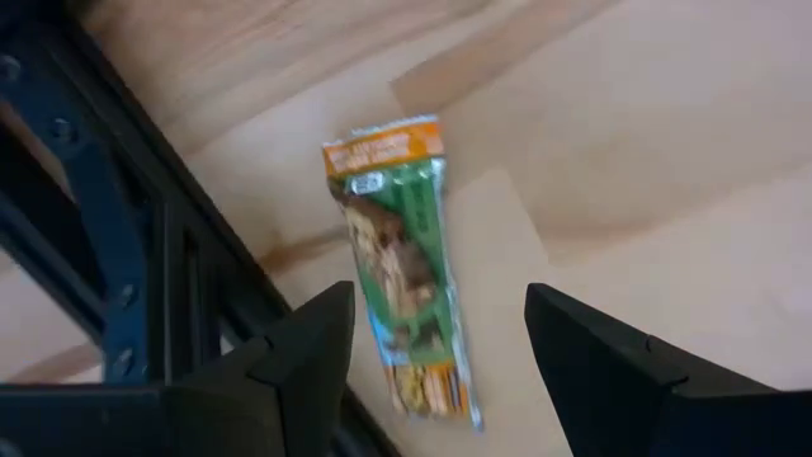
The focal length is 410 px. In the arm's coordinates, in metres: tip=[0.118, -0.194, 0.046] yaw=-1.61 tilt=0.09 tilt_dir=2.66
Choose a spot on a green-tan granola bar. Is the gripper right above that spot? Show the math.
Green-tan granola bar: at (400, 273)
Spot straight below the gripper: (442, 231)
Error right in the image: about -0.015 m
Error up in the image: about -0.018 m
Image right, in the arm's axes = (cos(yaw), sin(yaw)) = (cos(-1.61), sin(-1.61)) = (-0.039, -0.999)
Image up, in the arm's axes = (-sin(yaw), cos(yaw)) = (0.999, -0.039)
Move = error right * image right + error up * image up = -0.015 * (-0.039, -0.999) + (-0.018) * (0.999, -0.039) = (-0.017, 0.016) m
New position = tip + move = (0.118, -0.194) + (-0.017, 0.016) = (0.101, -0.178) m
Distance to move = sqrt((-0.017)^2 + 0.016^2) = 0.023 m
Lined up (within 0.02 m)? 0.023 >= 0.02, so no
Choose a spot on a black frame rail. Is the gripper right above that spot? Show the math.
Black frame rail: at (121, 254)
Spot straight below the gripper: (442, 231)
Error right in the image: about -0.098 m
Error up in the image: about 0.005 m, ignoring height (the point only appears below the landing spot because of the viewpoint)
Image right, in the arm's axes = (cos(yaw), sin(yaw)) = (cos(-1.61), sin(-1.61)) = (-0.039, -0.999)
Image up, in the arm's axes = (-sin(yaw), cos(yaw)) = (0.999, -0.039)
Move = error right * image right + error up * image up = -0.098 * (-0.039, -0.999) + 0.005 * (0.999, -0.039) = (0.009, 0.098) m
New position = tip + move = (0.118, -0.194) + (0.009, 0.098) = (0.127, -0.096) m
Distance to move = sqrt(0.009^2 + 0.098^2) = 0.098 m
Lined up (within 0.02 m)? 0.098 >= 0.02, so no
